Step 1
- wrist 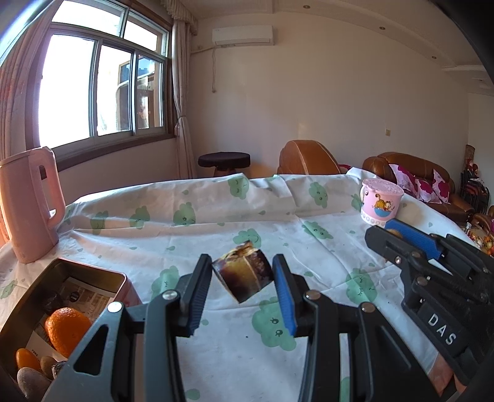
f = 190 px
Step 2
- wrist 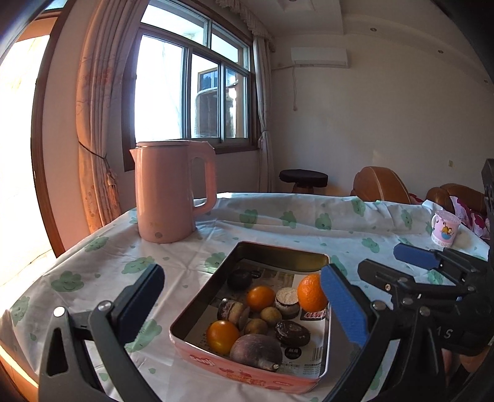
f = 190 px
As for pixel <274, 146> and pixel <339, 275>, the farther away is pixel <274, 146>.
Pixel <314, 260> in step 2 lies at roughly 0.27 m from the camera.
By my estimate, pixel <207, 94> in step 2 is 1.56 m from the camera.
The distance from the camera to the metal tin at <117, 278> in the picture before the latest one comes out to 0.16 m.
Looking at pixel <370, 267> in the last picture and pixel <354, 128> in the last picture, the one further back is pixel <354, 128> in the last picture.
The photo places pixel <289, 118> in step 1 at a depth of 2.15 m.
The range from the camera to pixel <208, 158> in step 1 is 1.99 m.
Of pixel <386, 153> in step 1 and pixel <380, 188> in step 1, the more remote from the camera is pixel <386, 153> in step 1.
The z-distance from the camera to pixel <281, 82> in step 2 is 2.20 m.
